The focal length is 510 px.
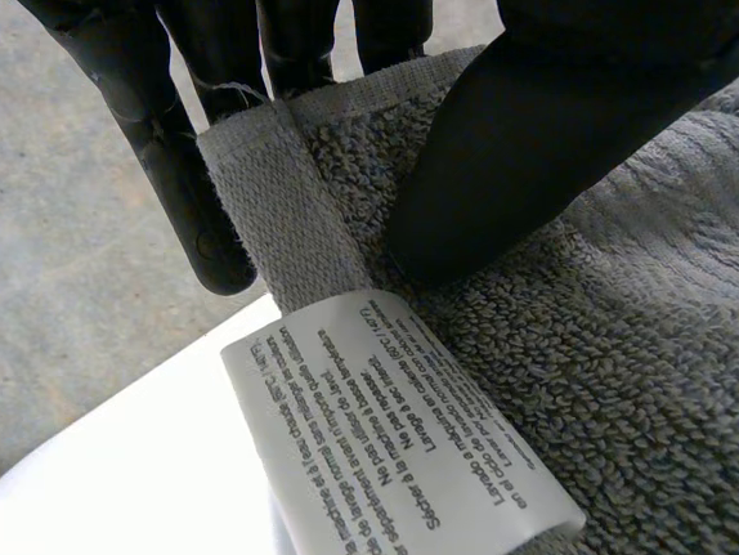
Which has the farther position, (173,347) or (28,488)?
(173,347)

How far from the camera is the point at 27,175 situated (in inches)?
17.15

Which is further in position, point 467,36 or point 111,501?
point 467,36

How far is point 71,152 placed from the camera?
0.443m

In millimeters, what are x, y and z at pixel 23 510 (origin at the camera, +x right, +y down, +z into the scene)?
(-250, 168, 362)

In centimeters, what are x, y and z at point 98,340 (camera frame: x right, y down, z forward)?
(-25.5, 6.0, 47.4)

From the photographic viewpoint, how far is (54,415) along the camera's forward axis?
471 millimetres

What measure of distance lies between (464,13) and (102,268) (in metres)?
0.447

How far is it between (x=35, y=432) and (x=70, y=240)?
183 mm

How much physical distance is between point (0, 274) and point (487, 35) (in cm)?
53.3

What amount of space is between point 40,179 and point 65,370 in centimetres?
17.5

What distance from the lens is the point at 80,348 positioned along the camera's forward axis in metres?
0.471

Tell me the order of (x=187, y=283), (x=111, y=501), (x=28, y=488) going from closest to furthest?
1. (x=111, y=501)
2. (x=28, y=488)
3. (x=187, y=283)

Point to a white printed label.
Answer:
(397, 441)

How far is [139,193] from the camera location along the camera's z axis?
46.4 cm

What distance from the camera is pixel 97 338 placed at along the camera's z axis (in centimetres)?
47.4

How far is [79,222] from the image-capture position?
17.86 inches

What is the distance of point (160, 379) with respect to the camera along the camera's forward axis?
1.492ft
